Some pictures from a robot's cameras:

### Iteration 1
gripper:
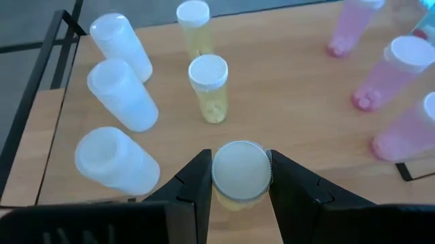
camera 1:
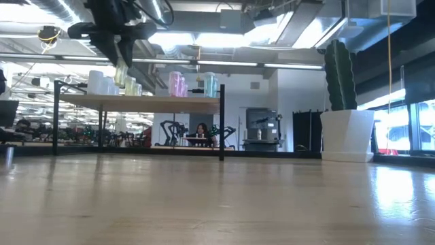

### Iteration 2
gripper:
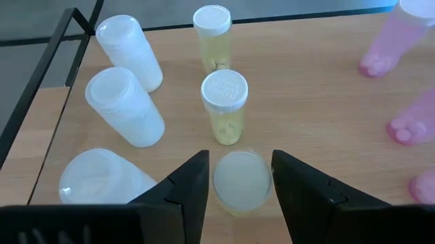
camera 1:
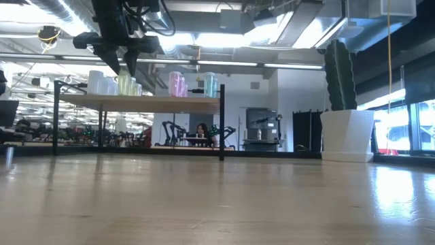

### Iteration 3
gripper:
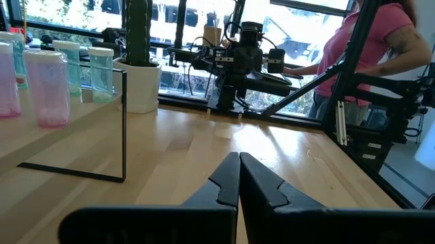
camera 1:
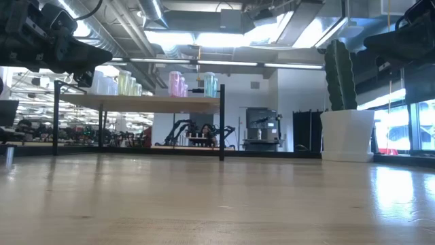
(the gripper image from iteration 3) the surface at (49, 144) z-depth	18.0 centimetres
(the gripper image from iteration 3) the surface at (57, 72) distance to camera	17.8 centimetres
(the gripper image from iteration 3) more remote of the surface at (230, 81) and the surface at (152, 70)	the surface at (230, 81)
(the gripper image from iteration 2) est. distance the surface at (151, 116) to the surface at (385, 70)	19.9 centimetres
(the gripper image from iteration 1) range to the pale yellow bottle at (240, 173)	9.7 centimetres
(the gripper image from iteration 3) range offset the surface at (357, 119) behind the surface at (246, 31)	22.0 centimetres
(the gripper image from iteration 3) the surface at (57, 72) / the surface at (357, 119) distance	89.8 centimetres
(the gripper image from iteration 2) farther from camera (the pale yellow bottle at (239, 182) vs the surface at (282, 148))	the surface at (282, 148)
